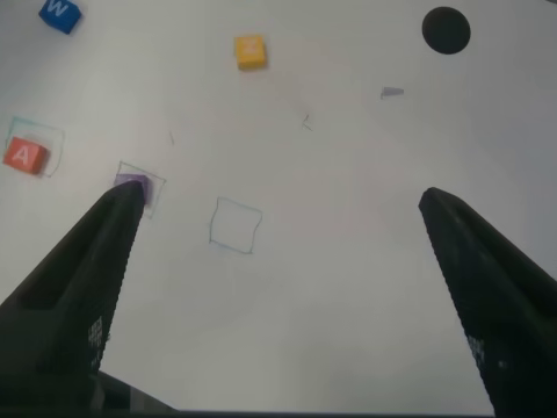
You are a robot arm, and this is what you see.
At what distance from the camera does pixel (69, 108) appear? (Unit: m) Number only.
0.389
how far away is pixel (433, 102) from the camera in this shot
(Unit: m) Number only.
0.444
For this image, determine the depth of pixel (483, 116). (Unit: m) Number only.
0.451
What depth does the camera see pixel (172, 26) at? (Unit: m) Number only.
0.413
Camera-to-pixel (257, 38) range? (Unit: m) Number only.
0.407
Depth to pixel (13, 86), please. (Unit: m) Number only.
0.383
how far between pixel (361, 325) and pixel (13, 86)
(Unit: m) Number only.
0.452
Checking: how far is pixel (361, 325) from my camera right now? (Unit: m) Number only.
0.407
